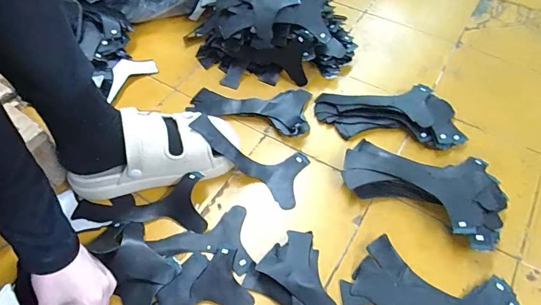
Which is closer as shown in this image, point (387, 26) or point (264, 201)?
point (264, 201)

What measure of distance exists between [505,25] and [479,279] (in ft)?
1.775

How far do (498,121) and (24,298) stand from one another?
70.9 cm

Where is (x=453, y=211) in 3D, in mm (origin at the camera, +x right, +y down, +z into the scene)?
(242, 78, 491)

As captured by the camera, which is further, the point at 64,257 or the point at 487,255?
the point at 487,255

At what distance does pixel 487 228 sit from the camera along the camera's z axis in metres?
0.479

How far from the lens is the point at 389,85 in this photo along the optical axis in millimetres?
669

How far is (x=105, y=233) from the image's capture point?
20.20 inches

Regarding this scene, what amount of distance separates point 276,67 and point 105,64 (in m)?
0.310

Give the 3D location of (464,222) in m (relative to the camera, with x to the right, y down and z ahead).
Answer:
(0.250, 0.090, 0.480)

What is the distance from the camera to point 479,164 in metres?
0.537

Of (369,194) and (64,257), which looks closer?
(64,257)

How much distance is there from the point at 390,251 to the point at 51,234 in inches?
15.78

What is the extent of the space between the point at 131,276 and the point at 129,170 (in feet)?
0.463

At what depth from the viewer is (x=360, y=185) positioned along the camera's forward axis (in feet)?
1.770

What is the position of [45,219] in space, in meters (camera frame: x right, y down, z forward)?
(-0.229, 0.068, 0.379)

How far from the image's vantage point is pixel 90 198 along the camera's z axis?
1.799ft

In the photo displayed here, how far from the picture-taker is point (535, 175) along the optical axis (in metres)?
0.562

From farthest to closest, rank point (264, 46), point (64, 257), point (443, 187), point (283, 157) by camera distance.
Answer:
point (264, 46), point (283, 157), point (443, 187), point (64, 257)

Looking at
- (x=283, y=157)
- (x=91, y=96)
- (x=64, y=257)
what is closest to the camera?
(x=64, y=257)

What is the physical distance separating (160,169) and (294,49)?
304 mm

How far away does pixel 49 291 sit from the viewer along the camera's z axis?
40.2 centimetres

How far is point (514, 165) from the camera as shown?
567 millimetres
